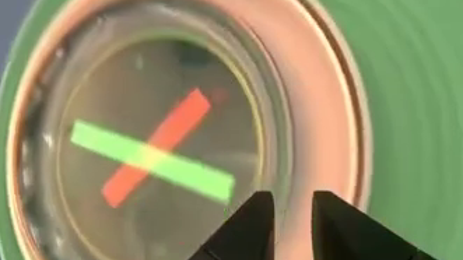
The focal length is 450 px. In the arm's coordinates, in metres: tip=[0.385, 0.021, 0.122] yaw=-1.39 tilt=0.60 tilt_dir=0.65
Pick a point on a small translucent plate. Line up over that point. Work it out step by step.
Small translucent plate: pixel (148, 150)
Where the gripper would land: (345, 219)
Offset right in the picture ≈ -0.090 m
Offset up in the picture ≈ 0.034 m
Picture right, in the arm's axes = (cos(yaw), sin(yaw)) = (cos(-1.39), sin(-1.39)) = (0.180, -0.984)
Picture up, in the arm's axes = (-sin(yaw), cos(yaw)) = (0.984, 0.180)
Move = offset right × picture right + offset up × picture up = -0.090 × (0.180, -0.984) + 0.034 × (0.984, 0.180) = (0.017, 0.095) m
New position = tip + move = (0.385, 0.021) + (0.017, 0.095) = (0.402, 0.116) m
Distance to move = √(0.017² + 0.095²) = 0.097 m
Lined up to begin with (within 0.02 m)? 0.097 ≥ 0.02, so no
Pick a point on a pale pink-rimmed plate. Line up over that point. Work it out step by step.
Pale pink-rimmed plate: pixel (337, 94)
Where the gripper would land: (345, 219)
Offset right in the picture ≈ 0.005 m
Offset up in the picture ≈ 0.049 m
Picture right, in the arm's axes = (cos(yaw), sin(yaw)) = (cos(-1.39), sin(-1.39)) = (0.180, -0.984)
Picture up, in the arm's axes = (-sin(yaw), cos(yaw)) = (0.984, 0.180)
Move = offset right × picture right + offset up × picture up = 0.005 × (0.180, -0.984) + 0.049 × (0.984, 0.180) = (0.049, 0.004) m
New position = tip + move = (0.385, 0.021) + (0.049, 0.004) = (0.434, 0.025) m
Distance to move = √(0.049² + 0.004²) = 0.049 m
Lined up to begin with (within 0.02 m)? 0.049 ≥ 0.02, so no
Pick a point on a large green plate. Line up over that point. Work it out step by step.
Large green plate: pixel (430, 94)
Where the gripper would land: (345, 219)
Offset right in the picture ≈ 0.041 m
Offset up in the picture ≈ 0.050 m
Picture right, in the arm's axes = (cos(yaw), sin(yaw)) = (cos(-1.39), sin(-1.39)) = (0.180, -0.984)
Picture up, in the arm's axes = (-sin(yaw), cos(yaw)) = (0.984, 0.180)
Move = offset right × picture right + offset up × picture up = 0.041 × (0.180, -0.984) + 0.050 × (0.984, 0.180) = (0.057, -0.031) m
New position = tip + move = (0.385, 0.021) + (0.057, -0.031) = (0.442, -0.010) m
Distance to move = √(0.057² + (-0.031)²) = 0.065 m
Lined up to begin with (within 0.02 m)? 0.065 ≥ 0.02, so no
